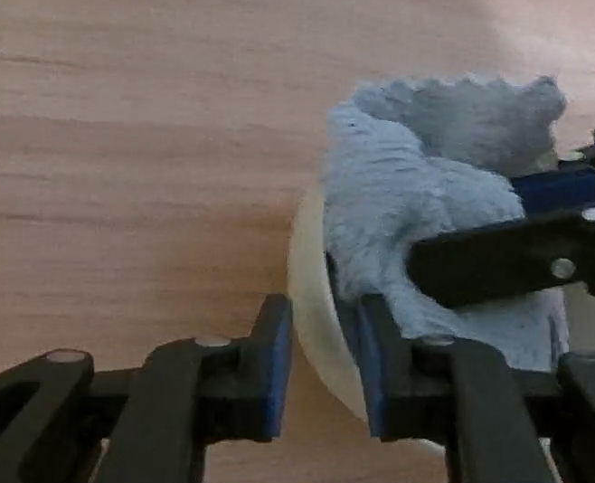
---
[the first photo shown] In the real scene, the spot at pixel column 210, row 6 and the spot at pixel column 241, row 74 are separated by 3.1 centimeters, point to point.
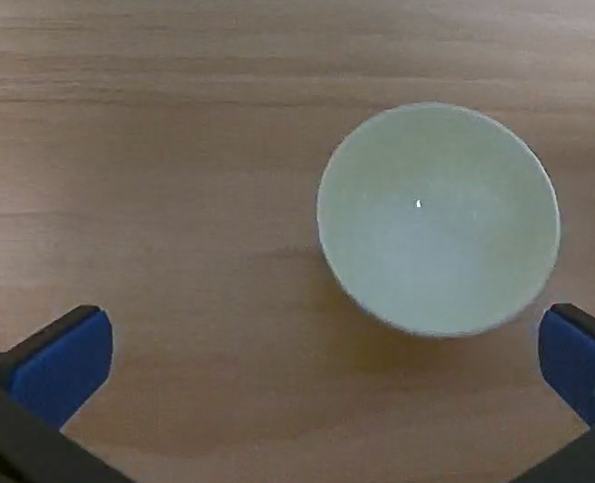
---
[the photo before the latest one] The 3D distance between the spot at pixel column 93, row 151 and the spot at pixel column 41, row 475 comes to 16.2 centimeters.
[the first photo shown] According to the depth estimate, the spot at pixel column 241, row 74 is 25.3 centimeters from the camera.
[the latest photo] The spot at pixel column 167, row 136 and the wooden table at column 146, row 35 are 7.6 centimeters apart.
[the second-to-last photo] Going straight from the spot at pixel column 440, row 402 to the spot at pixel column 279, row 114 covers 17.8 centimeters.
